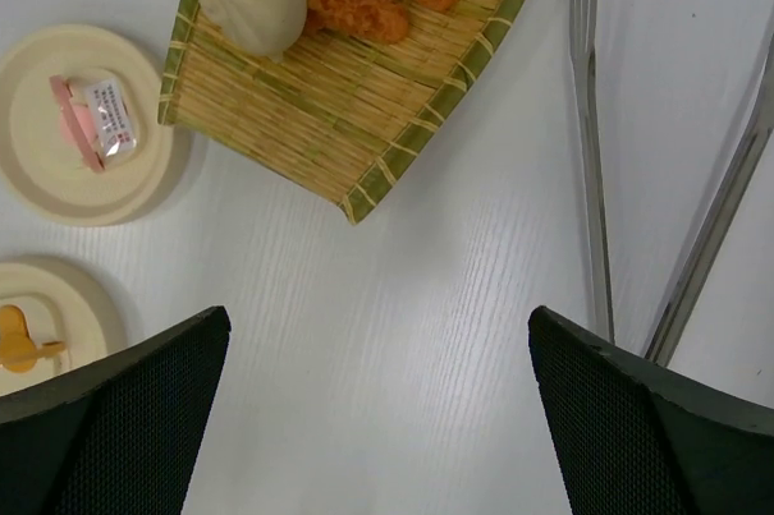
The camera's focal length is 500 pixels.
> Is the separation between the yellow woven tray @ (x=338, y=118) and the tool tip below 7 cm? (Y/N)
N
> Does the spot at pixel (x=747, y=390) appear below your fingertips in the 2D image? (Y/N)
Y
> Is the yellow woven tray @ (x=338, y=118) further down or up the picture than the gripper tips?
up
